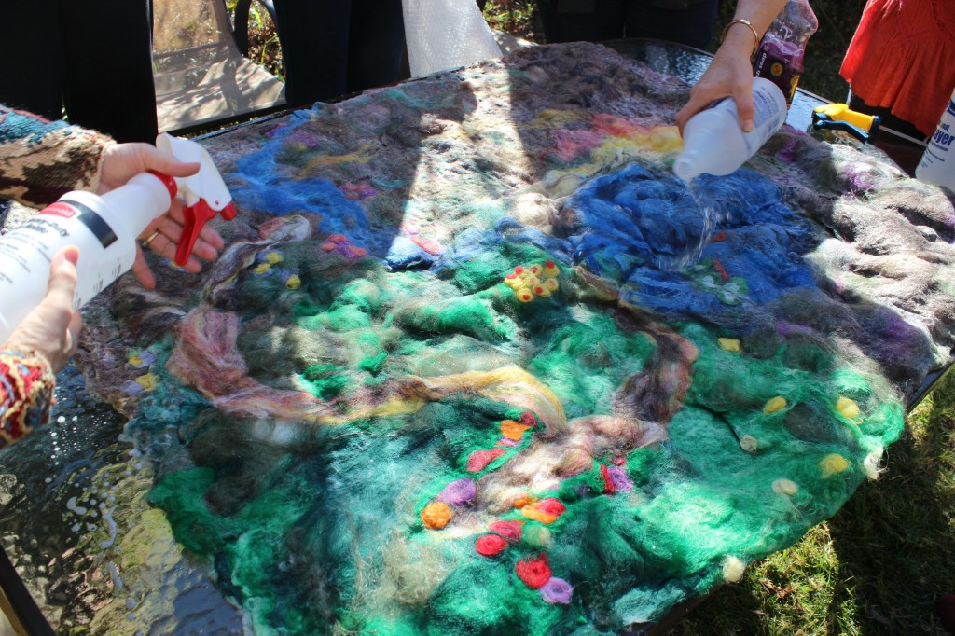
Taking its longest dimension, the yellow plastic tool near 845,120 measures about 3.6 in.
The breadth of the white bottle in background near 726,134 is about 2.8 in.
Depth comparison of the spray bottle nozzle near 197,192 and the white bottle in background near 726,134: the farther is the white bottle in background.
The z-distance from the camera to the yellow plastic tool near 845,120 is 52.8 in.
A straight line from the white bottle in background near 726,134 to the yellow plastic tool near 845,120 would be 14.9 in long.
